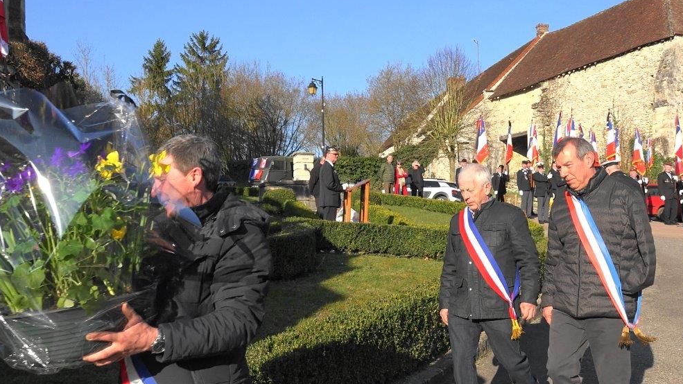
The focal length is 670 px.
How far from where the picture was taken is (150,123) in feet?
118

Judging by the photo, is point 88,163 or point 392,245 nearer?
point 88,163

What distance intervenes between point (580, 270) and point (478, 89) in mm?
45754

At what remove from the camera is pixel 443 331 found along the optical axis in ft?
21.8

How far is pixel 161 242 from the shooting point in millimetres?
2167

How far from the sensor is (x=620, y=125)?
3507cm

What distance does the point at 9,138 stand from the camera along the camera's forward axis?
6.62ft

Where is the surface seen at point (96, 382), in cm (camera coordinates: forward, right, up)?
(486, -174, -136)

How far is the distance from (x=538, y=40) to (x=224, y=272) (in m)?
49.9

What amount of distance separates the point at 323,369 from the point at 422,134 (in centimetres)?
4105

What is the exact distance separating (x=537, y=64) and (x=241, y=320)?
4494cm

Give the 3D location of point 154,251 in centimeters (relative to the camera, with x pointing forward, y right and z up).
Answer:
(217, -60, -19)

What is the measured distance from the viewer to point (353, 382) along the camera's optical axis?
16.6 feet

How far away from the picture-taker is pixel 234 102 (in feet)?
152

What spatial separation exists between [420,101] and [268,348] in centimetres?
4363

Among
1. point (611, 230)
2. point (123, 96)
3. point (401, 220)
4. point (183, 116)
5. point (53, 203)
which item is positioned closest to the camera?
point (53, 203)

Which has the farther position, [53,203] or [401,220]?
[401,220]

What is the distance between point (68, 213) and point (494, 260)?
11.3ft

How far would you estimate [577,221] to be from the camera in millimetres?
4278

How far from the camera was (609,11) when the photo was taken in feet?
133

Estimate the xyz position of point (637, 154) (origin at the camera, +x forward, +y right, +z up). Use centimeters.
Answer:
(2410, 1079, 135)

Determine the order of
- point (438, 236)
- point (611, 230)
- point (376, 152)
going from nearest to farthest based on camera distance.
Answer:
point (611, 230) → point (438, 236) → point (376, 152)

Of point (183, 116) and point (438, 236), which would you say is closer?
point (438, 236)
